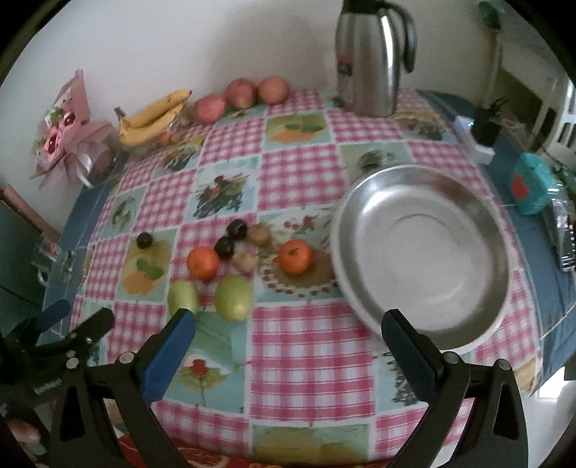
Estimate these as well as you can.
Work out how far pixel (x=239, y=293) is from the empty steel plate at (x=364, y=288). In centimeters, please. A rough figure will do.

13 cm

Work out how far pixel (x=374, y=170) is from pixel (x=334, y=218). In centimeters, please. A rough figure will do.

9 cm

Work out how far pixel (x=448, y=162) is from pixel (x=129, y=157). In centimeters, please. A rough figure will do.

77 cm

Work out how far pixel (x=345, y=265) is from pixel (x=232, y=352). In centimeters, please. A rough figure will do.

15 cm

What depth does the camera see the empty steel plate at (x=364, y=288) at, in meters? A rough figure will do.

0.22 m

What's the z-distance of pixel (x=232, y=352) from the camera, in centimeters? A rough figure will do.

21 cm

